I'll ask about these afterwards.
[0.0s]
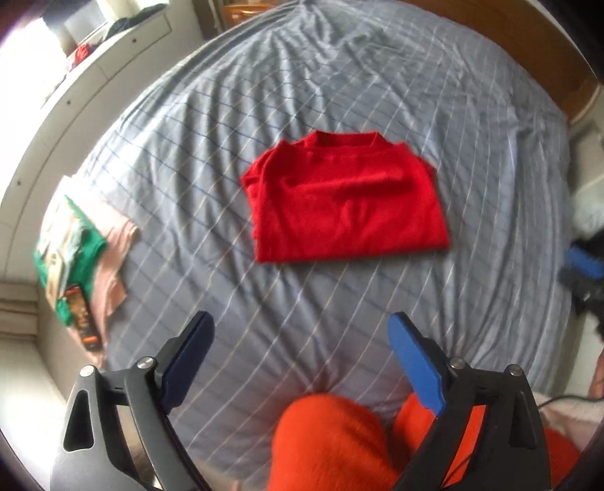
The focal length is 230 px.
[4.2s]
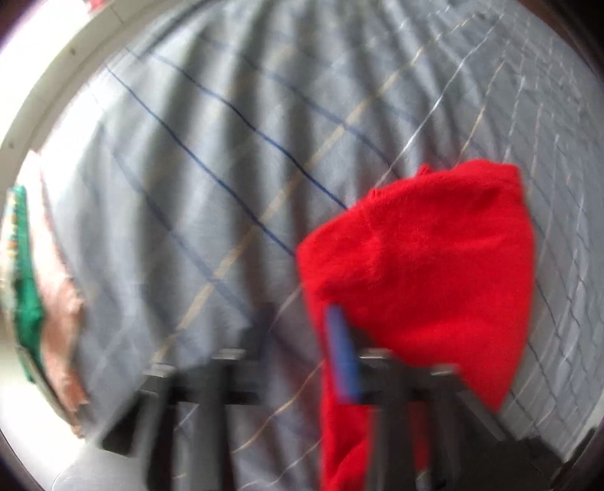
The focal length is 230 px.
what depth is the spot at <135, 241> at 15.4cm, roughly.
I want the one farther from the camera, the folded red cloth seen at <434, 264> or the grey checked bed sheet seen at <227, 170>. The grey checked bed sheet is the farther one.
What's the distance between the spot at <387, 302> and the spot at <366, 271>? Roughly 2.3cm in a straight line.
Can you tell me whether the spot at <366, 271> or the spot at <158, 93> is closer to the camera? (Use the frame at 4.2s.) I'd say the spot at <366, 271>.
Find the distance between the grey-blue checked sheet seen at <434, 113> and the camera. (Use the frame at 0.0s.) 46.6cm.
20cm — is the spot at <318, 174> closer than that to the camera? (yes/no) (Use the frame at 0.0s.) No
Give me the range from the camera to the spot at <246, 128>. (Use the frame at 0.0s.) The spot at <246, 128> sits about 43.3cm away.
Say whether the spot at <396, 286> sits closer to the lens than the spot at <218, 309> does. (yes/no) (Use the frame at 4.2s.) Yes
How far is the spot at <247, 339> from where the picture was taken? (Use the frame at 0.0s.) 35.3cm or so.
